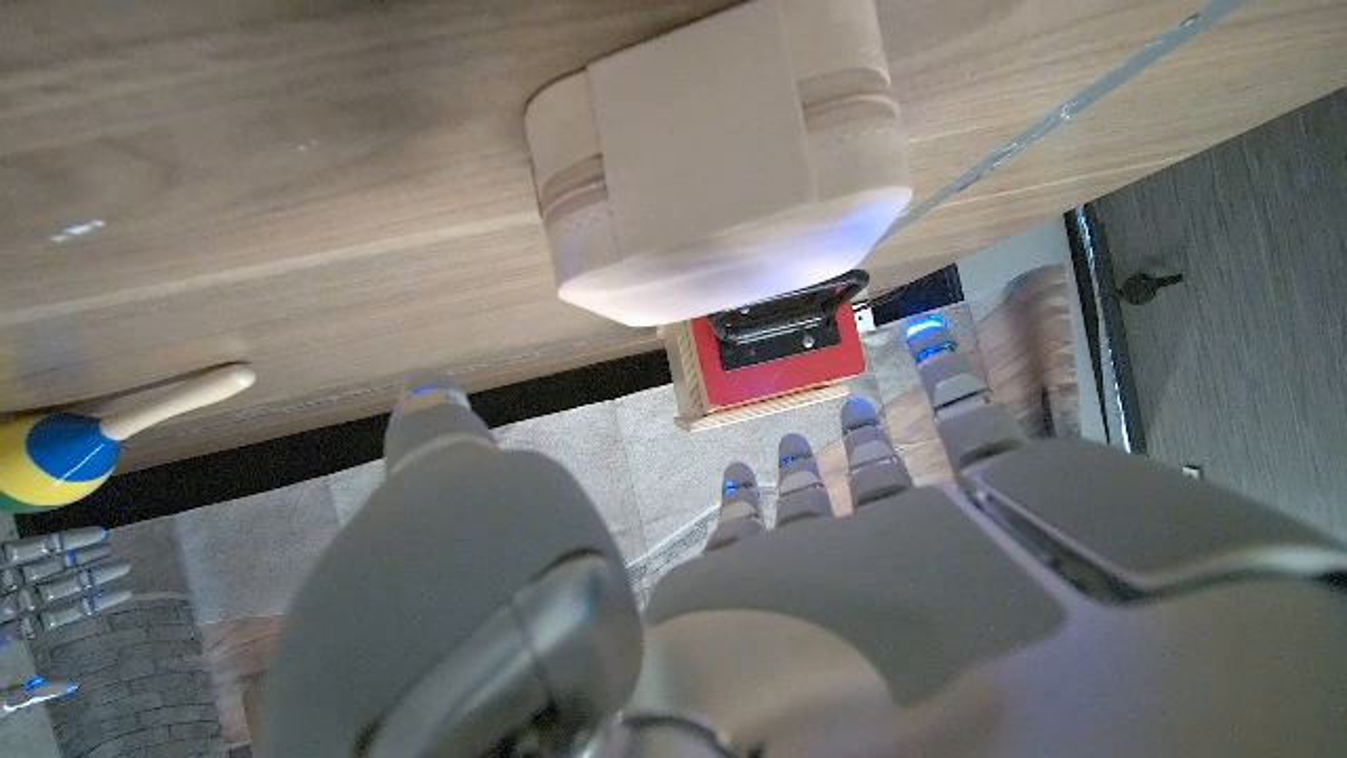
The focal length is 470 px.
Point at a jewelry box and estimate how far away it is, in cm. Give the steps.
Pixel: (716, 156)
Edge pixels: (538, 203), (899, 117)
Size in pixels = sqrt((899 - 538)**2 + (203 - 117)**2) = 371 px
Actual size ~ 8.9 cm
Depth = focal length * actual size / size in pixels = 470 * 8.9 / 371 = 11.3 cm
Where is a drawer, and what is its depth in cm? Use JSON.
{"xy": [769, 361], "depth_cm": 33.1}
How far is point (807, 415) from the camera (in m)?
0.781
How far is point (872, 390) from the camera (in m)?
0.797
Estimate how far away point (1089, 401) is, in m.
1.604
